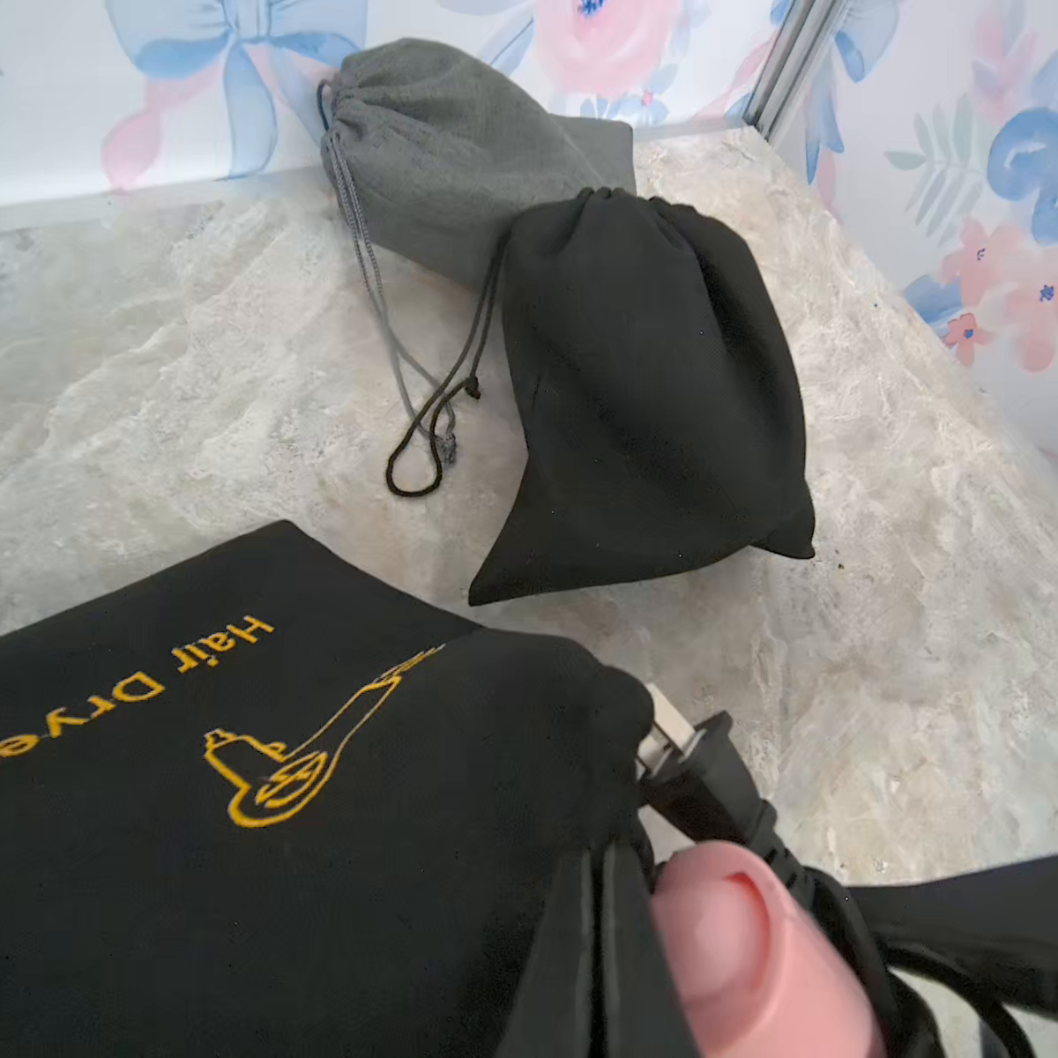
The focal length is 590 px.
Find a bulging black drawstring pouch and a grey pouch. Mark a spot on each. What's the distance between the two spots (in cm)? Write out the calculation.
Bulging black drawstring pouch: at (658, 398), depth ≈ 26.6 cm
Grey pouch: at (446, 152), depth ≈ 34.1 cm
Gap in the image plane ≈ 18.8 cm
Depth gap = 34.1 - 26.6 = 7.5 cm
Distance = sqrt(gap in the image plane^2 + depth gap^2) = sqrt(18.8^2 + 7.5^2) = 20.2 cm
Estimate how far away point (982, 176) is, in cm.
52.9
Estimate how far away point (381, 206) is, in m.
0.338
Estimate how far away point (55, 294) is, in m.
0.317
